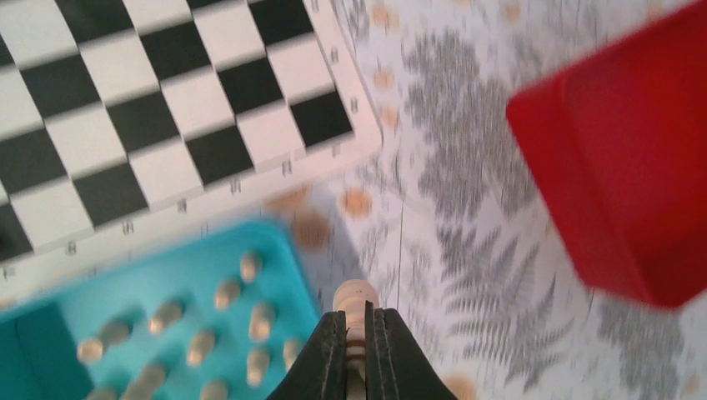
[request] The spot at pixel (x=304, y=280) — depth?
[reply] Approximately 25 cm.
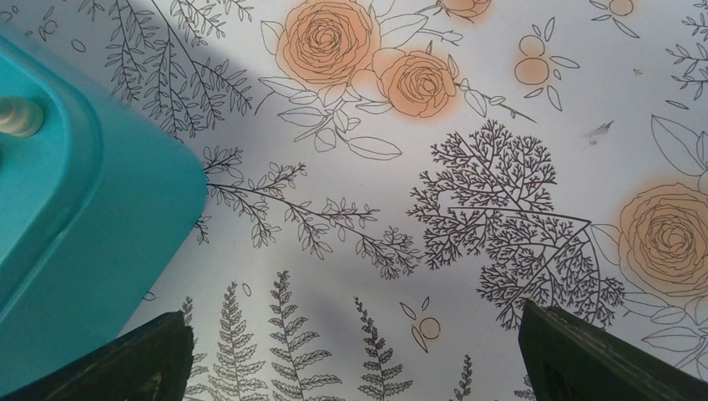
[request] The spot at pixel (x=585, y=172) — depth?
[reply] Approximately 13 cm.
